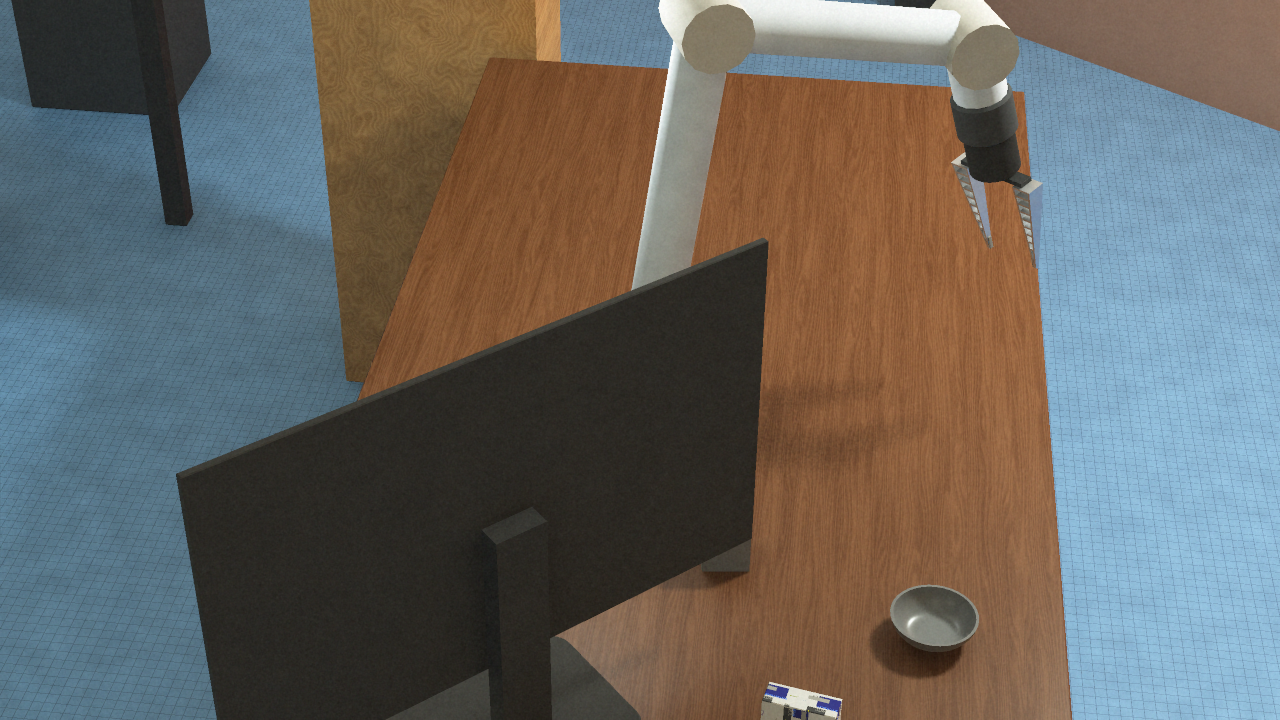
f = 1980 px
Question: With the gripper opened to 0.21 metres, will the bowl @ [934, 617] fit between the fingers? Answer yes or no.
Answer: Yes.

Question: Find the depth of the bowl @ [934, 617].
Answer: 2.10 metres.

